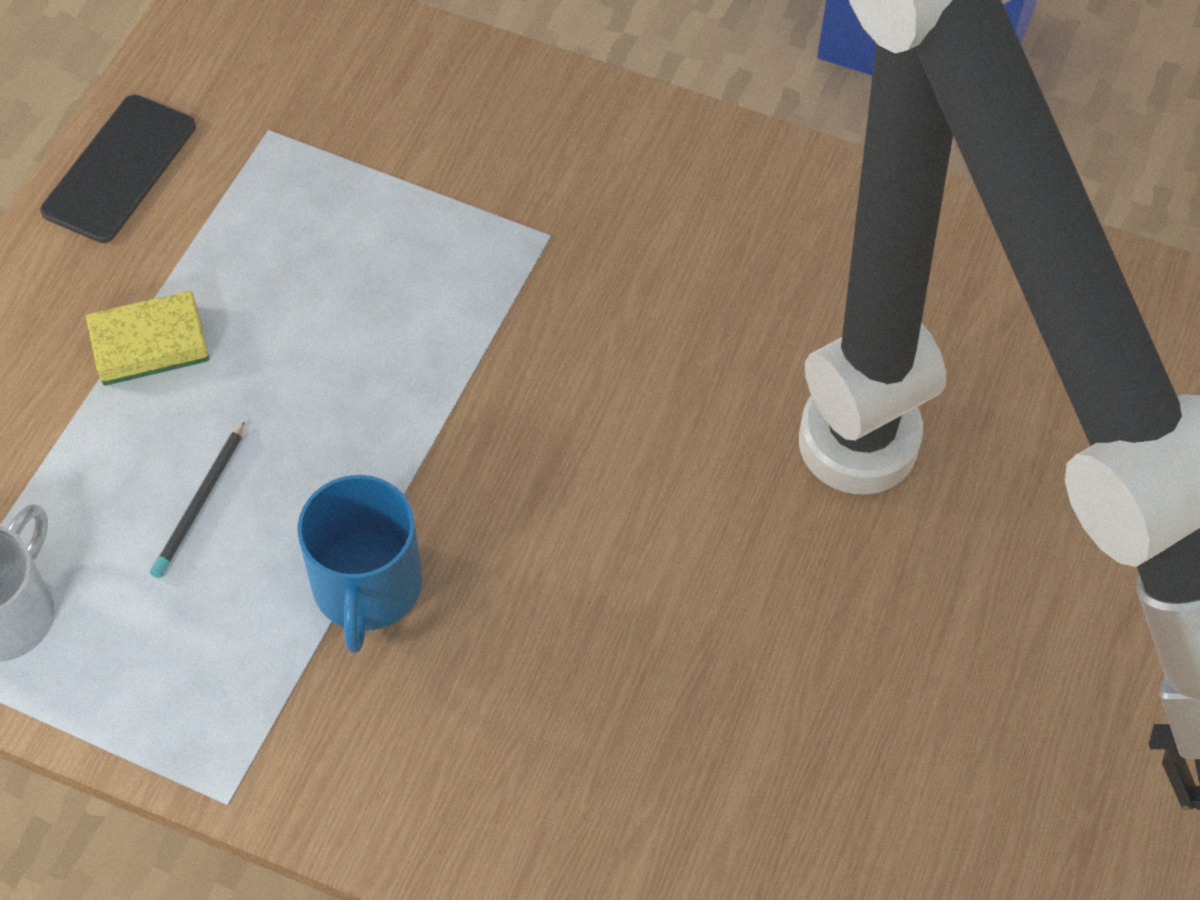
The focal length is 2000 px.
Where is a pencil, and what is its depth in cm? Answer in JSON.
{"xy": [196, 503], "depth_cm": 155.7}
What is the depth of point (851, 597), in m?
1.537
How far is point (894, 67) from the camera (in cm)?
121.5
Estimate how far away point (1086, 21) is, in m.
2.945
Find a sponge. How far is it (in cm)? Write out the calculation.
Pixel: (147, 338)
Opposite edges: (93, 350), (201, 325)
Apparent size = √((201 − 93)² + (350 − 325)²) = 111 px
True size ≈ 8.8 cm
Distance = focal length × true size ÷ apparent size = 2000 × 8.8 ÷ 111 = 158.6 cm
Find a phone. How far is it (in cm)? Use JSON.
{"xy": [118, 168], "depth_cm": 172.4}
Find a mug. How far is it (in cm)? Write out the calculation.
Pixel: (34, 593)
Opposite edges: (27, 506), (27, 652)
Apparent size = 652 − 506 = 146 px
True size ≈ 11.0 cm
Distance = focal length × true size ÷ apparent size = 2000 × 11.0 ÷ 146 = 150.7 cm
